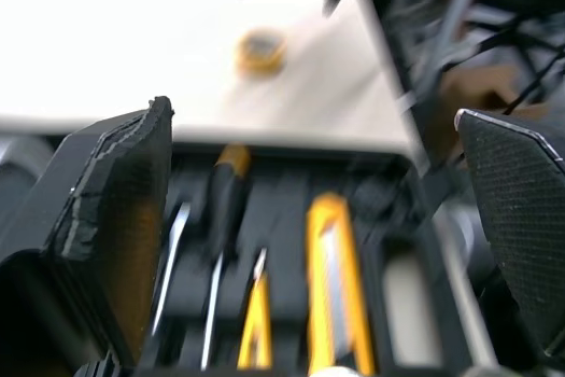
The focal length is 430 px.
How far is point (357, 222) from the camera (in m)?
0.280
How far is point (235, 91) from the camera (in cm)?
41.4
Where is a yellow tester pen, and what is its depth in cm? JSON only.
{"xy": [338, 335], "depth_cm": 22.0}
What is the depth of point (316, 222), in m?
0.272
